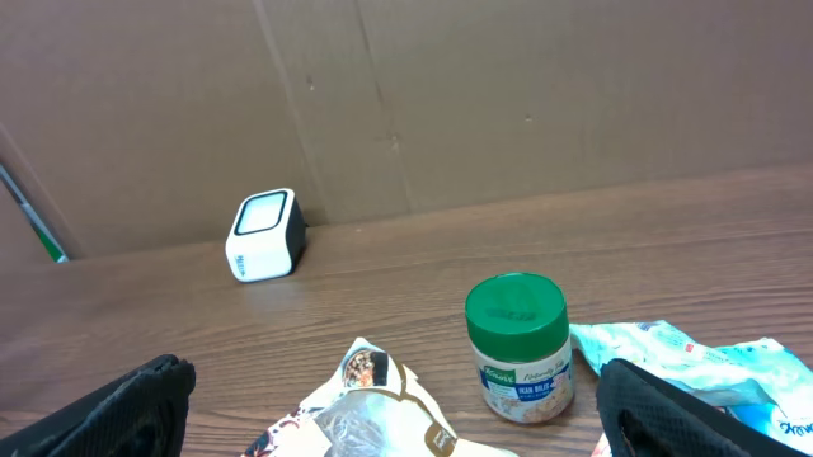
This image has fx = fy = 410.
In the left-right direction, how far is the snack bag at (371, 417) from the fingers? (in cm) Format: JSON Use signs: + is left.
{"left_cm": 2.2}
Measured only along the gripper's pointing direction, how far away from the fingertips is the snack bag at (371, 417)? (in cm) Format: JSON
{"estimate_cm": 13.0}
